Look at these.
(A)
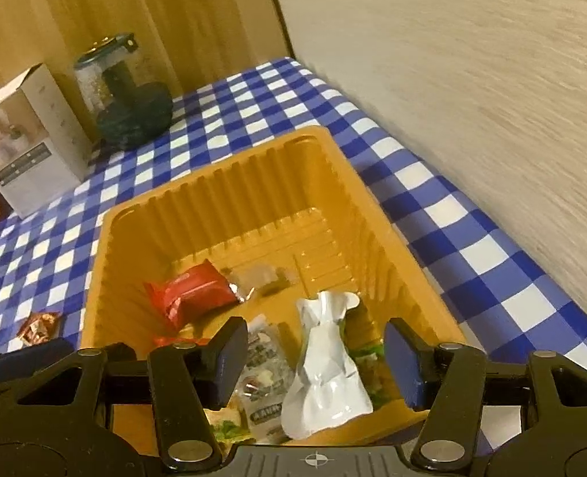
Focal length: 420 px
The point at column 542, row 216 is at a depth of 245mm.
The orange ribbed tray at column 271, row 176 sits 371mm from the camera.
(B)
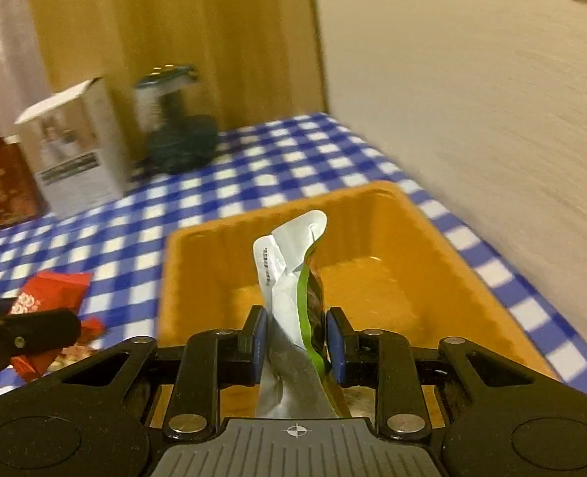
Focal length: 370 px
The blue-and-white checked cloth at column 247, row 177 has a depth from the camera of 532mm.
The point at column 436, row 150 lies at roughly 395mm from the camera.
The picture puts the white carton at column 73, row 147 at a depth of 475mm.
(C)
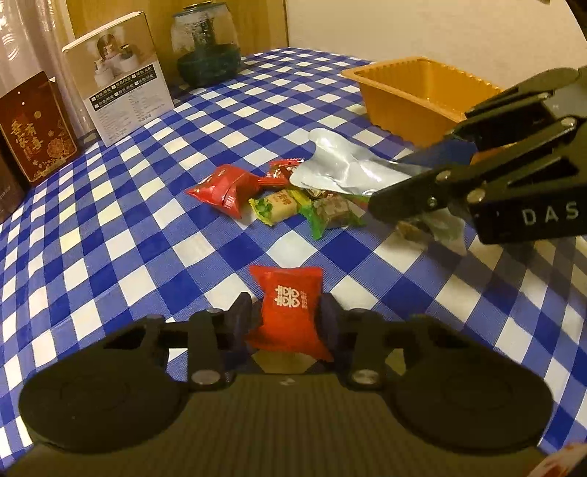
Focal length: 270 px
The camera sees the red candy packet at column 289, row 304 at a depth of 138mm.
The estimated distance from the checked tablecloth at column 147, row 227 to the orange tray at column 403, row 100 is 270mm.
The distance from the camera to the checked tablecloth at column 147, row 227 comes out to 226mm.
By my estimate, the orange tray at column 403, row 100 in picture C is 227mm from the camera.
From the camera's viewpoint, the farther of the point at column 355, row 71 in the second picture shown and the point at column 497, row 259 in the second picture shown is the point at column 355, row 71 in the second picture shown.
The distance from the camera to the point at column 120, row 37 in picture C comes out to 260mm.
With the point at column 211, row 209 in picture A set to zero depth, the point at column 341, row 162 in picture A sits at -62mm.
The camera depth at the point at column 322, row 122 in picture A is 498mm.
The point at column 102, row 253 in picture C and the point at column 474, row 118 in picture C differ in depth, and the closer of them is the point at column 474, row 118 in picture C.
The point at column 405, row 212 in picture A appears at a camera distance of 345mm.
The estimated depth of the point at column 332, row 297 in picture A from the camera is 275mm.
